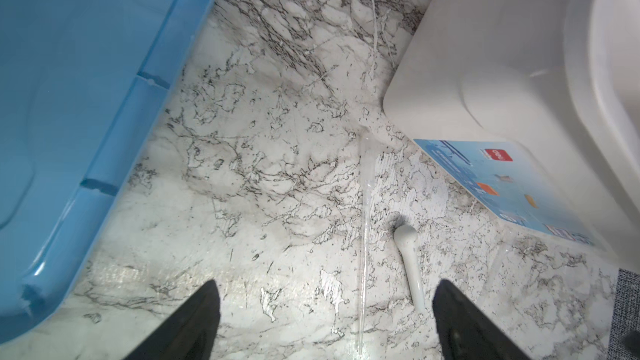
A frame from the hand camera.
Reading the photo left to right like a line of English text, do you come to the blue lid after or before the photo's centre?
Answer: Before.
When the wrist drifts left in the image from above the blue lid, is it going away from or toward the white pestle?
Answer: Away from.
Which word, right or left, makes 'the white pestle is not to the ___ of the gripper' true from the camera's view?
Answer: Left.
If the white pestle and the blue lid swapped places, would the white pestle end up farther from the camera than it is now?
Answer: No.
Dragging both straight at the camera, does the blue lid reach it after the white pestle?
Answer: No.
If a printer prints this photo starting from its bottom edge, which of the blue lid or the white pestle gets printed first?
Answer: The white pestle.
